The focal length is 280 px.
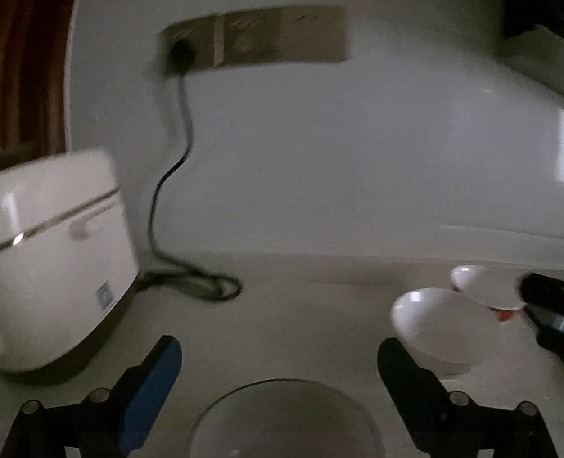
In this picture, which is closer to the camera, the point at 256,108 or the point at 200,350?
the point at 200,350

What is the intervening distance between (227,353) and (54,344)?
0.586 feet

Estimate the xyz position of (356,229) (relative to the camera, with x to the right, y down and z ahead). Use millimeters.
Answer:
(107, -1, 390)

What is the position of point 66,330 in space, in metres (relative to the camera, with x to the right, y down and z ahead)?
(-0.201, 0.088, 0.188)

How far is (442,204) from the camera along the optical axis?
1.199 feet

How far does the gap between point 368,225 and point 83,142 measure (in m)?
0.492

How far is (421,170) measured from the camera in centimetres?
35.5

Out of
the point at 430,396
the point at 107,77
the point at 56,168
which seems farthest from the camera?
the point at 107,77

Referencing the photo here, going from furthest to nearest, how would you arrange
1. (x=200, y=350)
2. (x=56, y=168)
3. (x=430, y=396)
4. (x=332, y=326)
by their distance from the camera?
(x=332, y=326), (x=200, y=350), (x=56, y=168), (x=430, y=396)

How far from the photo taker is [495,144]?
324mm

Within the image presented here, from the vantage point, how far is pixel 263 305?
1.132 ft

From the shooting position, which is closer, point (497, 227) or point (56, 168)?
point (56, 168)

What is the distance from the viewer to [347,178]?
370 mm

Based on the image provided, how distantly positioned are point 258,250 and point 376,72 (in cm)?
30.9

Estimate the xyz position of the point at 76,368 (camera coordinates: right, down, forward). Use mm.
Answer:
(-227, 146, 215)

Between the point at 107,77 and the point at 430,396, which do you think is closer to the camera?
the point at 430,396

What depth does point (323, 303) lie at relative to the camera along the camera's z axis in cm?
34.9

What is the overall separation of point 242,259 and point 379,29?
396 mm

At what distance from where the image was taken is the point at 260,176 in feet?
1.247

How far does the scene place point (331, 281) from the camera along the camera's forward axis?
15.76 inches

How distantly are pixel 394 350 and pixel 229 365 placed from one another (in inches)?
8.05

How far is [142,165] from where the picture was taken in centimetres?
38.7

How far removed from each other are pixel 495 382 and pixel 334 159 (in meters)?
0.335
